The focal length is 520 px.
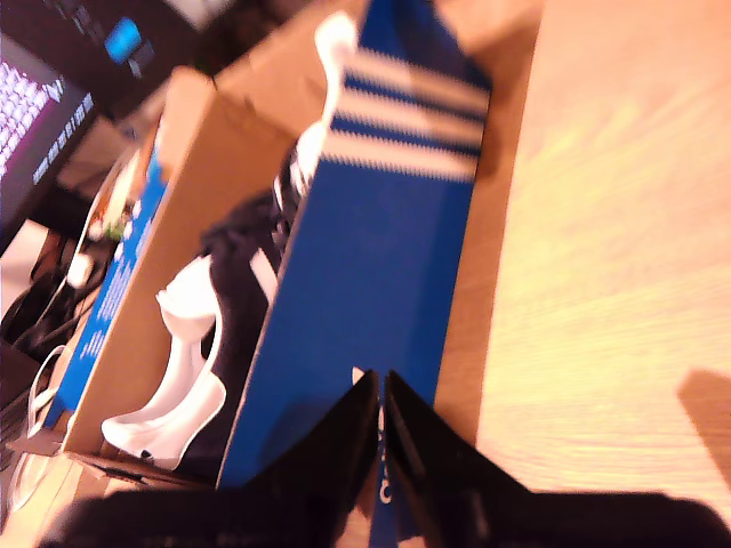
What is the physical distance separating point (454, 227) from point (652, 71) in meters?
0.125

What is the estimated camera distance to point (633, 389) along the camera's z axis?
20.7 centimetres

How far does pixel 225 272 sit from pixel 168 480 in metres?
0.118

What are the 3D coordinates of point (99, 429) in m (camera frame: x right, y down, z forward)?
(-0.169, 0.097, 0.324)

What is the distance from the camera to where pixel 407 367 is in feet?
0.850

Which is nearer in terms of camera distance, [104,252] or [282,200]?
[282,200]

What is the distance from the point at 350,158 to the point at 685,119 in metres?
0.154

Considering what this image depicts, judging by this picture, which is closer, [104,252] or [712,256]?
[712,256]

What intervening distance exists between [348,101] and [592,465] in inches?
7.39

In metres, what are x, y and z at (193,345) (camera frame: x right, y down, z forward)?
(-0.114, 0.046, 0.334)

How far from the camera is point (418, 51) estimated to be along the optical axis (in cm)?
28.3

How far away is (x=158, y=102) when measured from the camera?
1.942 ft

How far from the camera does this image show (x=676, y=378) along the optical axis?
7.79 inches

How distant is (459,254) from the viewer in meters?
0.299

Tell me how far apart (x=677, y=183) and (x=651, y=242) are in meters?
0.029

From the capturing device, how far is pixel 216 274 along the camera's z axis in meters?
0.310

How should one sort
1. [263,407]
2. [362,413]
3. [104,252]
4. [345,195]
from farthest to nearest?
1. [104,252]
2. [345,195]
3. [263,407]
4. [362,413]

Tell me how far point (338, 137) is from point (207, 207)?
0.623 ft

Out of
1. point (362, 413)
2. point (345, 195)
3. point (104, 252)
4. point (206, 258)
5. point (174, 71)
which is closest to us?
point (362, 413)

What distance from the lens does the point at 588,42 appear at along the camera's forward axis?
0.302 meters

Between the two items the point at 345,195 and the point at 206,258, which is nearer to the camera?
the point at 345,195

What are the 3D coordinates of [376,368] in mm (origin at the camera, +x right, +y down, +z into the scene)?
(2, 44, 244)

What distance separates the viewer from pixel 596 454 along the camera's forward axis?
207 mm
